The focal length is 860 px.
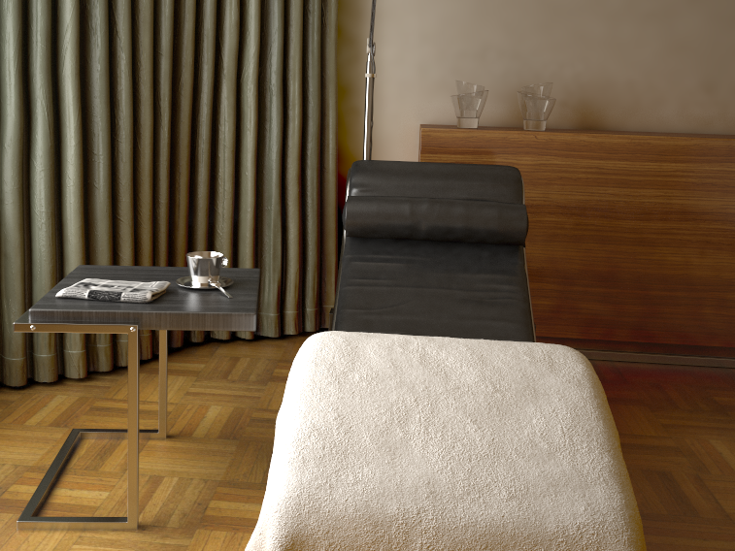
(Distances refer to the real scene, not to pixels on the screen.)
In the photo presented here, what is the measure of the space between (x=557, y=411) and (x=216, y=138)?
2078 mm

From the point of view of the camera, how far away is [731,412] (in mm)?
3001

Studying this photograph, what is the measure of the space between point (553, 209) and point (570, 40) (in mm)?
814

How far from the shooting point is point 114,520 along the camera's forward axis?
6.66 feet

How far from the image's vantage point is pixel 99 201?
2.90 m

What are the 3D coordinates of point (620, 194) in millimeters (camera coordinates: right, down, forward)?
(977, -316, 3358)

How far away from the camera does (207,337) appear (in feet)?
11.7

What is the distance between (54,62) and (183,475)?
1429mm

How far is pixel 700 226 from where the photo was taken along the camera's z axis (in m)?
3.37

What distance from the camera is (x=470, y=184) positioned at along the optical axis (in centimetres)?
279

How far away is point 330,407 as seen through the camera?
1613 mm

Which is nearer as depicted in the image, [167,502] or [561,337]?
[167,502]

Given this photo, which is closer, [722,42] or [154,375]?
[154,375]

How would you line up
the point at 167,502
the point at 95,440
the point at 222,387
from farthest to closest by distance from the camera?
1. the point at 222,387
2. the point at 95,440
3. the point at 167,502

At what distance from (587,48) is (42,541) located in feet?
9.41

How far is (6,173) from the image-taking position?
2.71m

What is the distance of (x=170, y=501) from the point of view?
218 cm

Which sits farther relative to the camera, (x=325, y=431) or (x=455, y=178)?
(x=455, y=178)

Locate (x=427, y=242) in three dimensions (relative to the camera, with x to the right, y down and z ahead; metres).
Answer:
(0.19, -0.11, 2.74)

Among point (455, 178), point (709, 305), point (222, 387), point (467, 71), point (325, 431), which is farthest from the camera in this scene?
point (467, 71)

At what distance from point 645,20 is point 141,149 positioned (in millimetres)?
2179

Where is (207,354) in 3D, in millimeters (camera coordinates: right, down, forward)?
(-623, 306, 3339)

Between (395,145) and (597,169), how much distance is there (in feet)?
2.96
